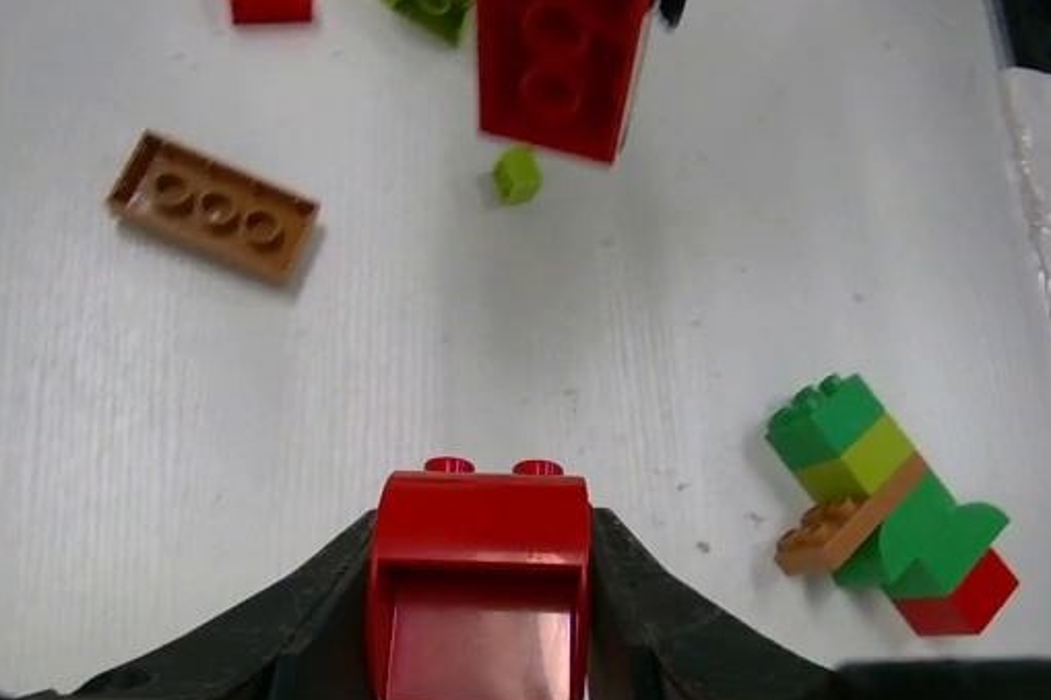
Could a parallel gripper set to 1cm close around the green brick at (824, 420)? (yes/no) no
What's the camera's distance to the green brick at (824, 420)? ~31cm
